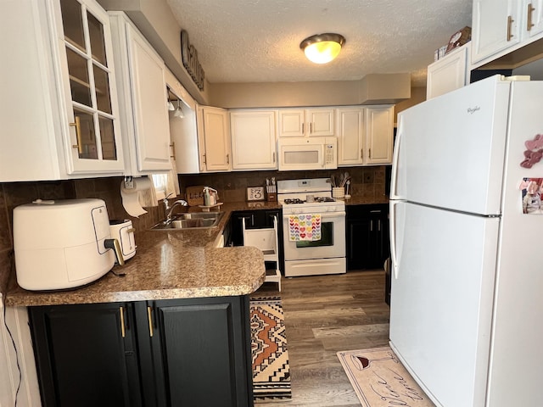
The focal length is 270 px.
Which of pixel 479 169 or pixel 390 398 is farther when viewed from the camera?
pixel 390 398

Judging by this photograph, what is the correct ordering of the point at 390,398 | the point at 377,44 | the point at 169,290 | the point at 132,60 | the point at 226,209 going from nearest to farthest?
the point at 169,290
the point at 132,60
the point at 390,398
the point at 377,44
the point at 226,209

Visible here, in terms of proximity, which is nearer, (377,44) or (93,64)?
(93,64)

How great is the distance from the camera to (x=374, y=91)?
10.5 feet

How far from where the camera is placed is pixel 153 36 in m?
1.47

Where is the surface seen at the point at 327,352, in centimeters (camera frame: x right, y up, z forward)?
(42, -110, 197)

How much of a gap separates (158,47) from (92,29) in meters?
0.56

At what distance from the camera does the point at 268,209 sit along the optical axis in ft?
10.7

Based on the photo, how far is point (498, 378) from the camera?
46.3 inches

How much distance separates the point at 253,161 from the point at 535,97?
9.18ft

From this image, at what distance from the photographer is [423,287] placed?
152 centimetres

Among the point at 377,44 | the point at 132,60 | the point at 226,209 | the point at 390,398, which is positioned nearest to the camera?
the point at 132,60

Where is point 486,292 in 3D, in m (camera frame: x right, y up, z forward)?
(0.91, -0.38, 1.13)

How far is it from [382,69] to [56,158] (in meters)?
3.22

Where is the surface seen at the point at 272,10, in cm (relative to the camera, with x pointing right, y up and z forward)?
(1, 130, 180)

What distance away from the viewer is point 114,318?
1063 mm

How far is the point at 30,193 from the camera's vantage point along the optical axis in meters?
1.13

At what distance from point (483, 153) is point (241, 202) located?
9.89 ft

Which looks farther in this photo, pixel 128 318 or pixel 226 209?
pixel 226 209

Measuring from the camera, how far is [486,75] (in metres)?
1.76

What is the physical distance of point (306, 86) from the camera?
11.2 feet

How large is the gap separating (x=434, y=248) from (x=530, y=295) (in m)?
0.40

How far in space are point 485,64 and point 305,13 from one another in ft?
3.99
